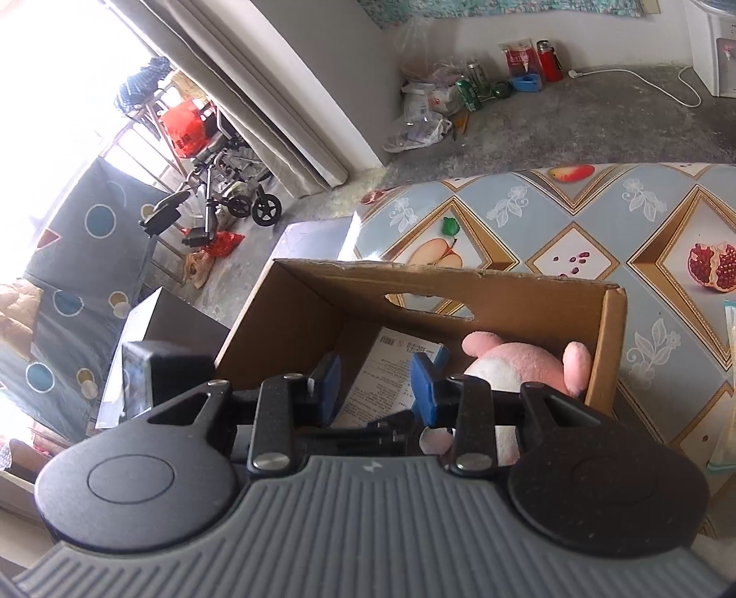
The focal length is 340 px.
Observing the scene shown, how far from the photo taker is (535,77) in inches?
46.73

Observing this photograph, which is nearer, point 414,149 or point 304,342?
point 304,342

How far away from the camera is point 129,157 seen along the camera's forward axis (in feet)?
5.992

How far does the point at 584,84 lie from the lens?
1068 mm

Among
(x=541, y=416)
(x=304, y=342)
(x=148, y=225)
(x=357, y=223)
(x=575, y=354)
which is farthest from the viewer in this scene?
(x=148, y=225)

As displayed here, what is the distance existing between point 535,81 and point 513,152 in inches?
17.70

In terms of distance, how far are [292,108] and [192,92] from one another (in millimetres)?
1149

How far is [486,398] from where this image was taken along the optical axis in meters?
0.079

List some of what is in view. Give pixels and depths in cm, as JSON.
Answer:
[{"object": "curtain", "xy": [258, 92], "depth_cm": 122.1}]

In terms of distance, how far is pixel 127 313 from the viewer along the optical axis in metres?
1.844

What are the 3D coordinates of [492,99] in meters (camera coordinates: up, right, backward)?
(0.821, 0.542, -1.342)

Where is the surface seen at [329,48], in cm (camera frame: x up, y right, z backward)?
(96.0, -18.3, -118.1)

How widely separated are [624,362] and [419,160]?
129.7cm

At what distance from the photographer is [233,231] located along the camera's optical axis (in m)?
2.075

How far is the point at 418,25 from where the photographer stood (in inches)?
50.21

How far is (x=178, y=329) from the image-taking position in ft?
3.785

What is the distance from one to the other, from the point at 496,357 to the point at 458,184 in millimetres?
296

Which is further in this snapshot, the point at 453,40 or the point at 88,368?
the point at 88,368
